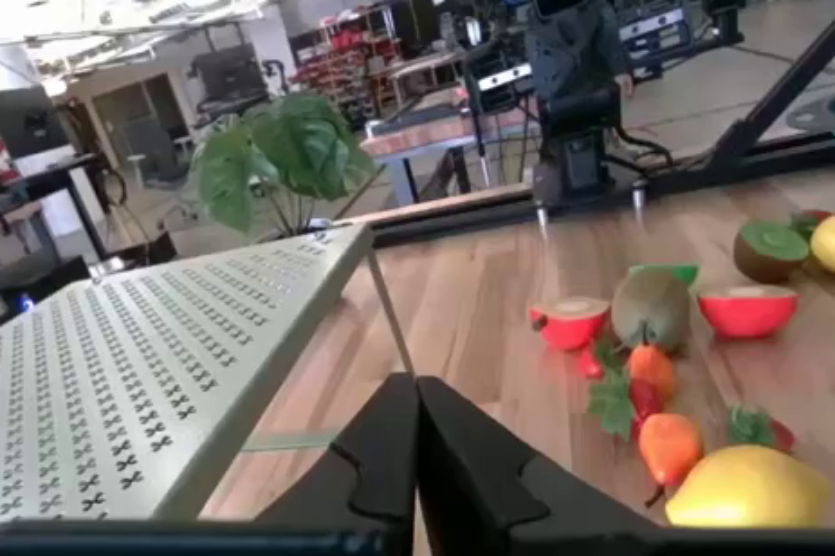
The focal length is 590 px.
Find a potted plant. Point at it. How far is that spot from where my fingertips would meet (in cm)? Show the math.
Where the fingertips would meet: pixel (412, 412), depth ≈ 11.0 cm
Potted plant: pixel (280, 154), depth ≈ 54.5 cm
Ahead = object depth − fingertip depth = 54.5 − 11.0 = 43.5 cm
Right of the fingertips ≈ -8.3 cm
Down from the fingertips ≈ -16.5 cm
Straight-line distance = √(ahead² + right² + down²) = √(43.5² + (-8.3)² + (-16.5)²) = 47.3 cm
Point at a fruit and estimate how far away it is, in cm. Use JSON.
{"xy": [749, 488], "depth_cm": 23.7}
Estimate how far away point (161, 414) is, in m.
0.20
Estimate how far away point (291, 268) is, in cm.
32.3
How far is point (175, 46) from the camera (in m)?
4.49
